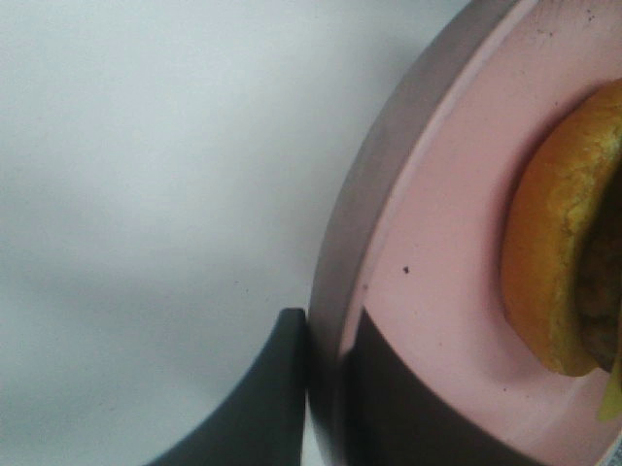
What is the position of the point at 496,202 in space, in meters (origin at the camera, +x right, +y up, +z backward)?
(0.055, 0.004, -0.147)

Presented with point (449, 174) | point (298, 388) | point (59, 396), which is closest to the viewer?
point (298, 388)

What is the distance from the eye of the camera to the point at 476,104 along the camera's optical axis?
0.404 ft

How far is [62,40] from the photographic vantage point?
0.154 metres

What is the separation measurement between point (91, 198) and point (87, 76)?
42mm

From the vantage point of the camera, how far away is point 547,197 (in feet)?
0.458

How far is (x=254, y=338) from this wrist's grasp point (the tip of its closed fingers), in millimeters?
119

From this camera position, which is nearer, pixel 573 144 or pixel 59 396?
pixel 573 144

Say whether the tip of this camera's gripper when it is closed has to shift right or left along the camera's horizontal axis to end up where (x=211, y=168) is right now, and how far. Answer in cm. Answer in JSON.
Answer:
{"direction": "left", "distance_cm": 4.0}

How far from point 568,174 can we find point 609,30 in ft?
0.129

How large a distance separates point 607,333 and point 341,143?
12.7 cm

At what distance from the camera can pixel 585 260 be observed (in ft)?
0.459

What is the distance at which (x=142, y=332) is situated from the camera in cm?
20.0

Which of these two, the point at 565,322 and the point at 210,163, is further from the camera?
the point at 210,163

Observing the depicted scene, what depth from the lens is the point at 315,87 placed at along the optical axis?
207 mm

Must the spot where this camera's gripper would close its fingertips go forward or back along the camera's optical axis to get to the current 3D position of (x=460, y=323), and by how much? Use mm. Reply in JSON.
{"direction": "forward", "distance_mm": 30}

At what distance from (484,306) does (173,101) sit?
0.421ft

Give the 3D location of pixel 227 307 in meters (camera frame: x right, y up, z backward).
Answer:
(-0.038, -0.042, -0.219)

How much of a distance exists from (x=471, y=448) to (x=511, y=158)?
0.098 m

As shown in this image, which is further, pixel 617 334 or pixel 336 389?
pixel 617 334

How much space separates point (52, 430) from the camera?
0.194m

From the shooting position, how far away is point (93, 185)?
0.173m

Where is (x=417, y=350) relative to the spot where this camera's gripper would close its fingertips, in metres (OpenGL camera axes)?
(0.030, -0.008, -0.020)

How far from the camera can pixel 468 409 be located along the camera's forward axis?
0.519 feet

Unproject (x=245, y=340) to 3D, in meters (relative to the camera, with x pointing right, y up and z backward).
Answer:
(-0.031, -0.059, -0.230)

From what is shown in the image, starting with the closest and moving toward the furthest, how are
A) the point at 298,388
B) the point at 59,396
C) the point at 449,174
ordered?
1. the point at 298,388
2. the point at 449,174
3. the point at 59,396
